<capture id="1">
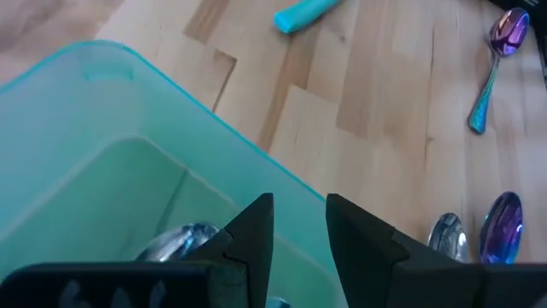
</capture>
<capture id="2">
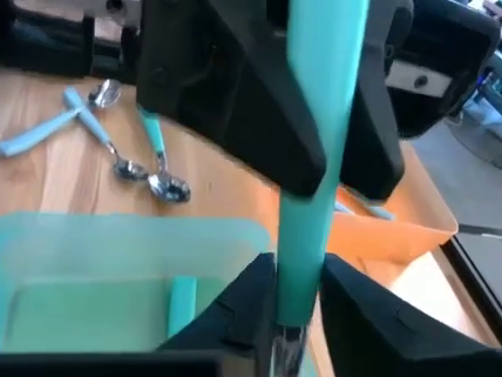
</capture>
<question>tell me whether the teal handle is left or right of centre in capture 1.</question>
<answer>right</answer>
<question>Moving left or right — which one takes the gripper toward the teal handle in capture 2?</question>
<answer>left</answer>
